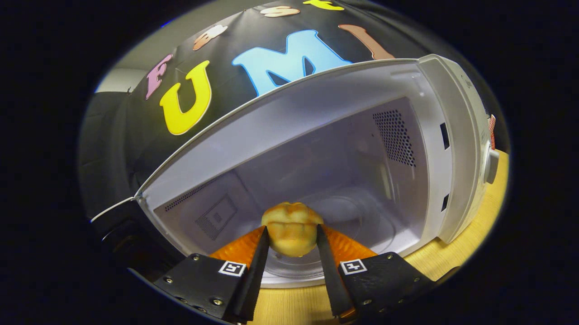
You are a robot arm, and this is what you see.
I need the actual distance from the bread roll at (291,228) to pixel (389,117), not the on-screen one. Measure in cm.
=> 16.0 cm
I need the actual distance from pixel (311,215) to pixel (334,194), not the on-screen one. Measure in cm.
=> 19.1 cm
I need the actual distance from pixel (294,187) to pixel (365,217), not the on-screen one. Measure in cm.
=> 19.2 cm
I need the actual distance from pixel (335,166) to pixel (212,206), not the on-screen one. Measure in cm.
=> 27.2 cm
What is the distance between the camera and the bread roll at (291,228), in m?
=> 0.131 m
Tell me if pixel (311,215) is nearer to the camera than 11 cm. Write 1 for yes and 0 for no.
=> 0
